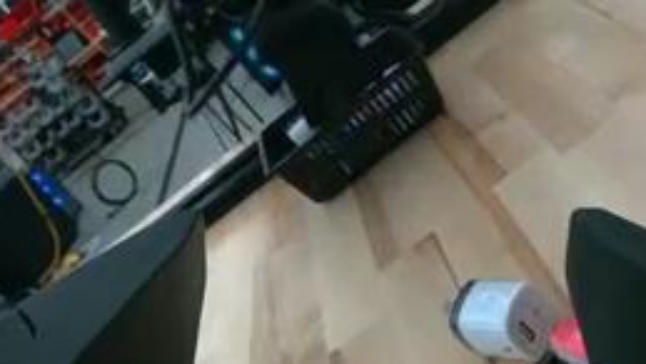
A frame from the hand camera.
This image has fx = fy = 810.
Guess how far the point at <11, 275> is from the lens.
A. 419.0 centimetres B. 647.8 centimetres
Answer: A
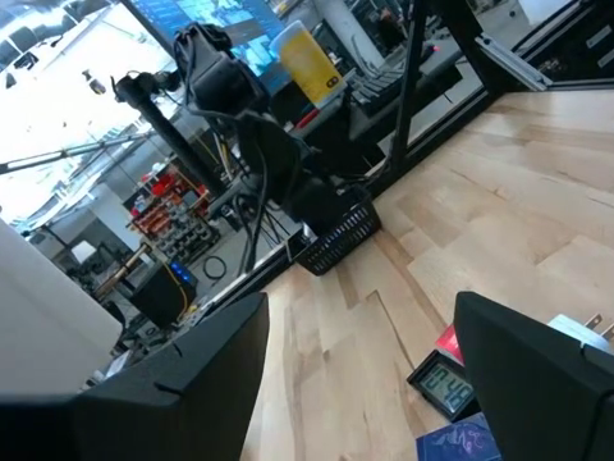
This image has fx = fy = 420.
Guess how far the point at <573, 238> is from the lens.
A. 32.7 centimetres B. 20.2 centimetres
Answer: A
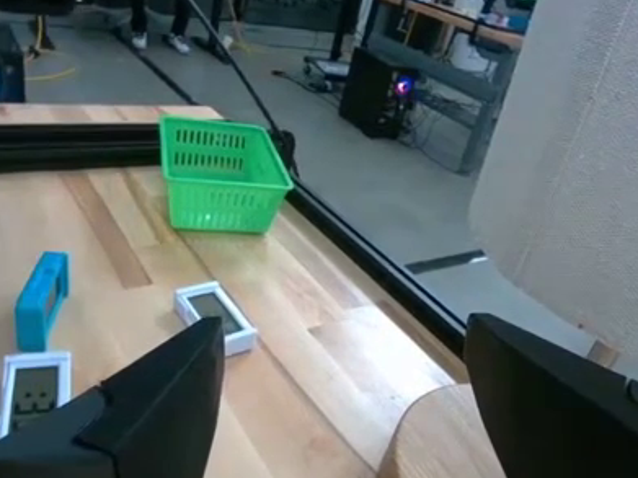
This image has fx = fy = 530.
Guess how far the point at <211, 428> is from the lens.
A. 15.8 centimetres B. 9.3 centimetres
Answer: B
